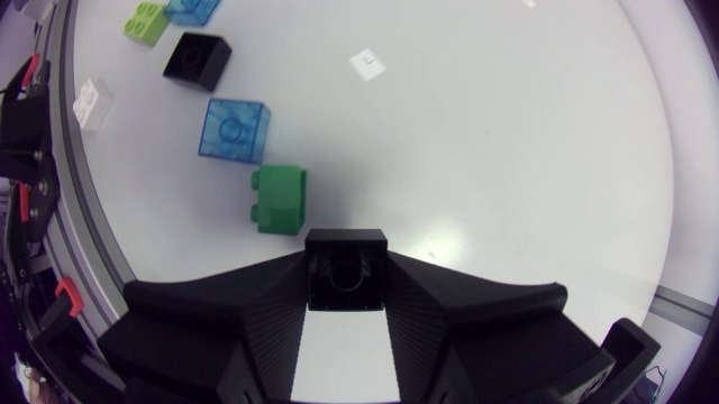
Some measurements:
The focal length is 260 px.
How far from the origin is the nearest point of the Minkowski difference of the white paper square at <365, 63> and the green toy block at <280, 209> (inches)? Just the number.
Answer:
2.6
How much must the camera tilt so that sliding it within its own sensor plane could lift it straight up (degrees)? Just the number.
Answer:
82
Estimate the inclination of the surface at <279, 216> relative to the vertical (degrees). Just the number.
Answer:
89
